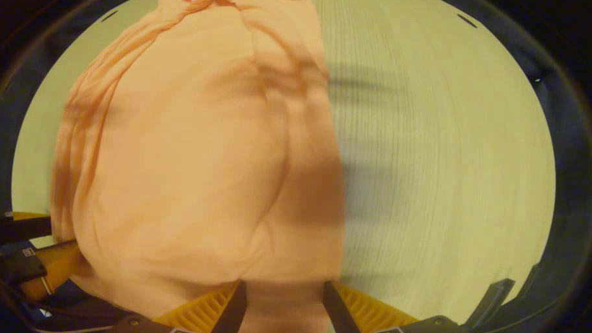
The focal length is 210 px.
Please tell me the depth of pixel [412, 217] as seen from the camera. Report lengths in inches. 4.6 inches.
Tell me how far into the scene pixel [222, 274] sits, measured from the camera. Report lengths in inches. 4.2 inches.
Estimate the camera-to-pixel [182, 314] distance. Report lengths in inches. 2.7 inches.
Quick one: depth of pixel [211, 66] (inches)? 4.7 inches.
